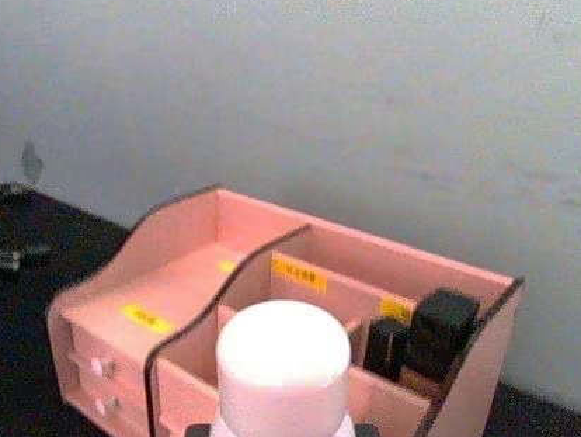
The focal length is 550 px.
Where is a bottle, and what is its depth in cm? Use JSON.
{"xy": [282, 433], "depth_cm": 13.0}
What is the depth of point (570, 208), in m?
0.41
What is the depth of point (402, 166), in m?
0.49
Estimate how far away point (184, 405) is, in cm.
34.7
